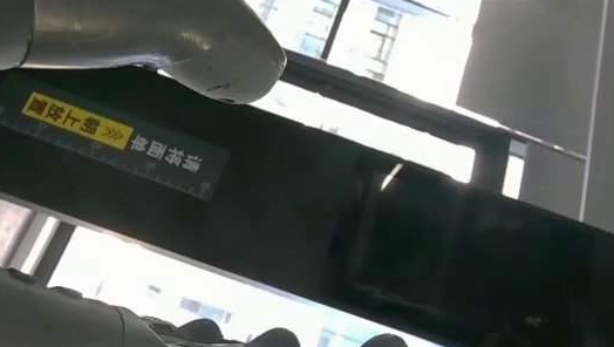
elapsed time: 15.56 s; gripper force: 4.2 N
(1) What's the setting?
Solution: Indoors, near bright windows
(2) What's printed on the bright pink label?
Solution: The bright label is yellow, not pink, and it has Chinese characters and arrow marks on it.
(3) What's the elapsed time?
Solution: 15.56 s
(4) From the camera, how far is the surface at (114,189) in inches? Number only.
Solution: 15.1
(5) Quick one: depth of the surface at (79,154) in inches? Number only.
Solution: 15.4
(6) Estimate the distance between the camera and the point at pixel (437,250). I need it in inches. Number only.
Solution: 15.1
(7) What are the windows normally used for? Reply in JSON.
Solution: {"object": "windows", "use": "letting in light and giving a view outside"}
